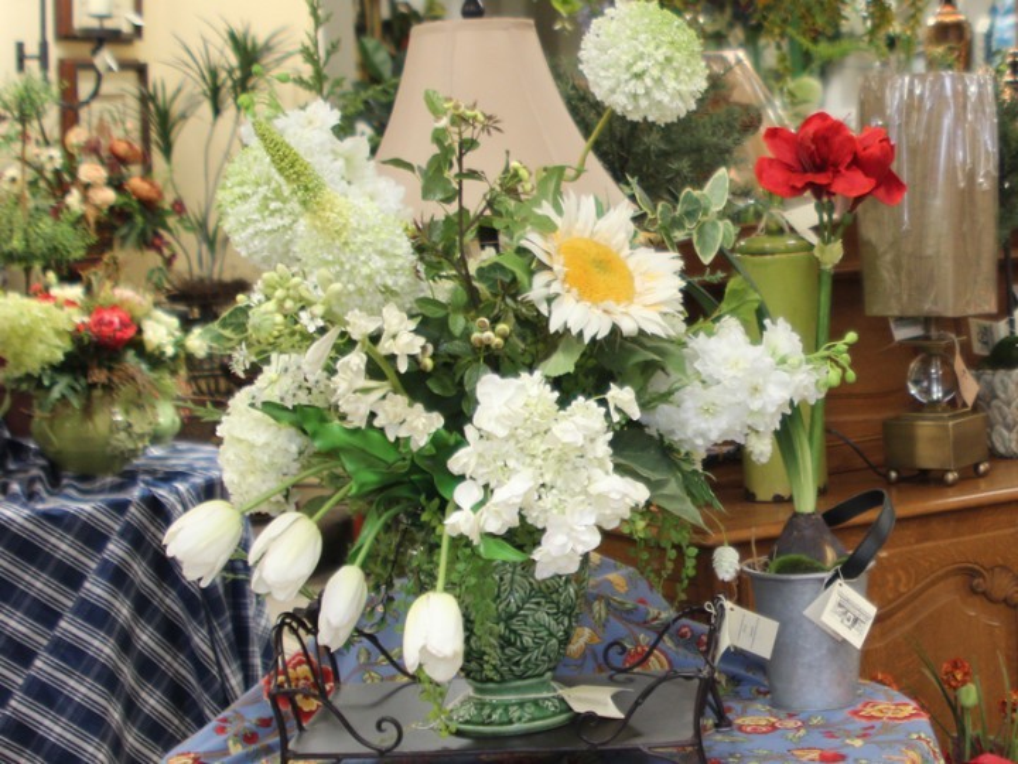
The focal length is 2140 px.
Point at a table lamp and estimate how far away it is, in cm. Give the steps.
Location: (935, 251)
Edges: (935, 72), (943, 480)
Size in pixels = √((943 − 935)² + (480 − 72)²) = 408 px
Real size ≈ 53.9 cm
Distance from the camera = focal length × real size / size in pixels = 2140 × 53.9 / 408 = 282.7 cm
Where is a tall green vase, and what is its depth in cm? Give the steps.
Location: (798, 307)
Edges: (775, 500), (784, 234)
Size in pixels = √((784 − 775)² + (500 − 234)²) = 266 px
Real size ≈ 33.4 cm
Distance from the camera = focal length × real size / size in pixels = 2140 × 33.4 / 266 = 268.7 cm
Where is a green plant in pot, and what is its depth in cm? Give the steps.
Location: (800, 444)
Edges: (805, 708), (830, 118)
Size in pixels = √((830 − 805)² + (708 − 118)²) = 591 px
Real size ≈ 60.9 cm
Distance from the camera = focal length × real size / size in pixels = 2140 × 60.9 / 591 = 220.5 cm
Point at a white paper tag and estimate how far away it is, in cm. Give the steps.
Location: (843, 613)
Edges: (817, 597), (868, 630)
Size in pixels = √((868 − 817)² + (630 − 597)²) = 61 px
Real size ≈ 6.1 cm
Distance from the camera = focal length × real size / size in pixels = 2140 × 6.1 / 61 = 214.0 cm
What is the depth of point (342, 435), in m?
1.879
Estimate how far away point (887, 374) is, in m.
3.005
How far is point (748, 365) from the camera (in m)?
1.940
